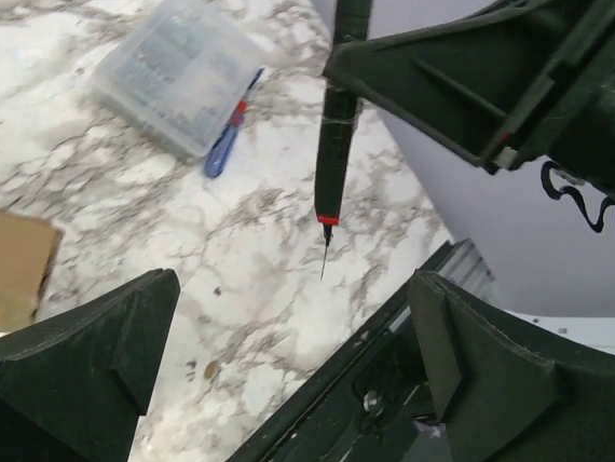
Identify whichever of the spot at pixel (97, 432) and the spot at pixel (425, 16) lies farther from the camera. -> the spot at pixel (425, 16)
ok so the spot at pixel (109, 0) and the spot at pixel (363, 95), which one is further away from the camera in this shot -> the spot at pixel (109, 0)
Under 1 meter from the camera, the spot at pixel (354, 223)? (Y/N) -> Y
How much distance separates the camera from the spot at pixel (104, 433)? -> approx. 0.099 meters
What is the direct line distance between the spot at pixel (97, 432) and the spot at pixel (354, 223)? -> approx. 0.540 meters
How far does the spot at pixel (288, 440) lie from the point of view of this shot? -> approx. 0.446 meters
